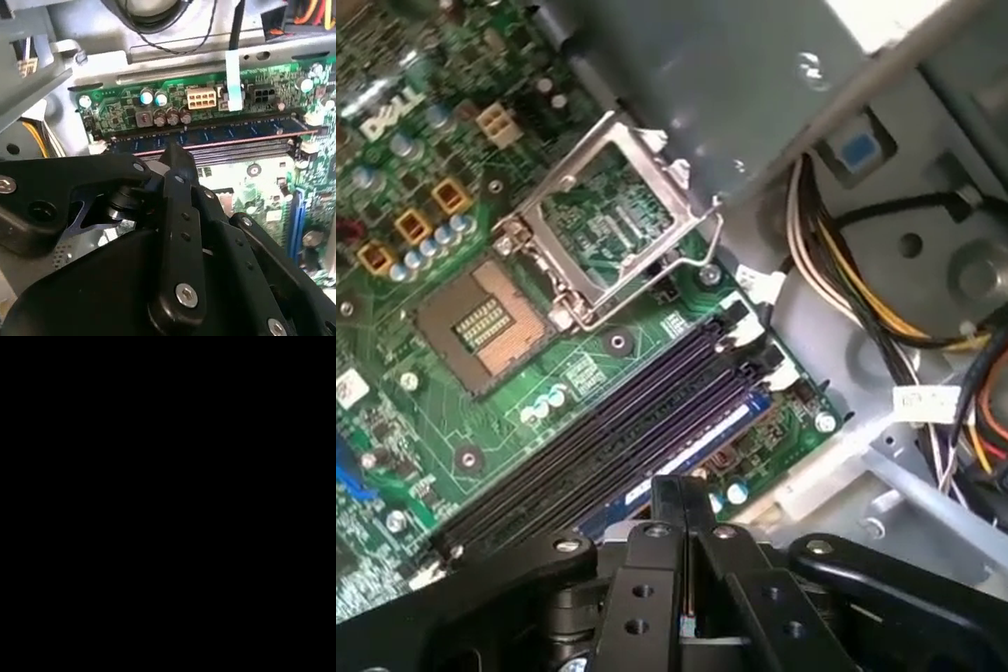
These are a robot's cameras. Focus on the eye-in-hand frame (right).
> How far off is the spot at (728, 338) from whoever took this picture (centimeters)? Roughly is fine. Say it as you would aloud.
Twenty centimetres
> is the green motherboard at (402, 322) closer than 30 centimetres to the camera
Yes
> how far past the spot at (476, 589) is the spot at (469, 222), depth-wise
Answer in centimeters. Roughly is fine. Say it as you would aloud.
Eleven centimetres
